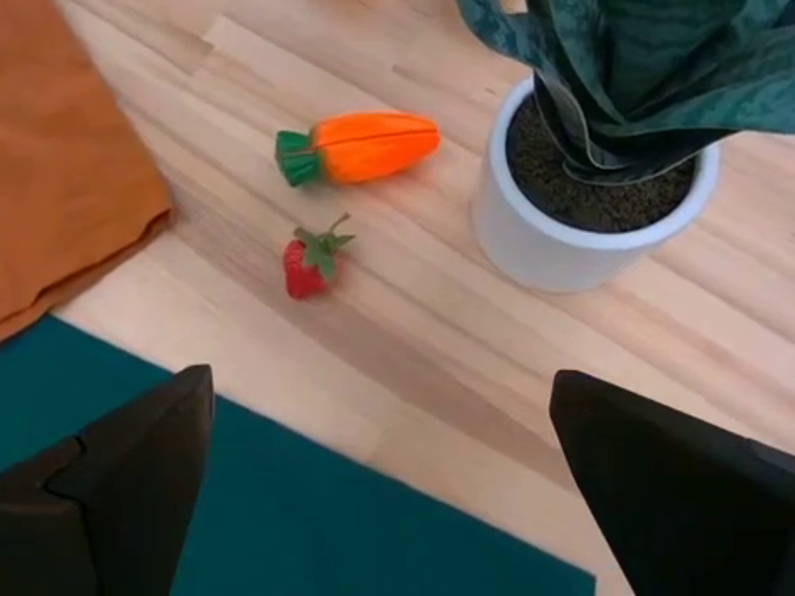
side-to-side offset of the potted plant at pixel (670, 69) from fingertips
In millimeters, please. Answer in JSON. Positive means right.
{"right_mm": 98}
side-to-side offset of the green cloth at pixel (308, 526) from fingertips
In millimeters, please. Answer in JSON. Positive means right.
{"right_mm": -19}
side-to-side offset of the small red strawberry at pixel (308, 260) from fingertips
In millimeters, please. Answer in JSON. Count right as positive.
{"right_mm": -20}
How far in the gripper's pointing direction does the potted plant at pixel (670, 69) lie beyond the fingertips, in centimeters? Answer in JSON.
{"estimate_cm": 8.9}
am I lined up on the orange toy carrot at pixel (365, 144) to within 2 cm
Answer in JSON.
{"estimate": false}
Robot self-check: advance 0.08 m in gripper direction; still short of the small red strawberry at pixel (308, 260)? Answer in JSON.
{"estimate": true}
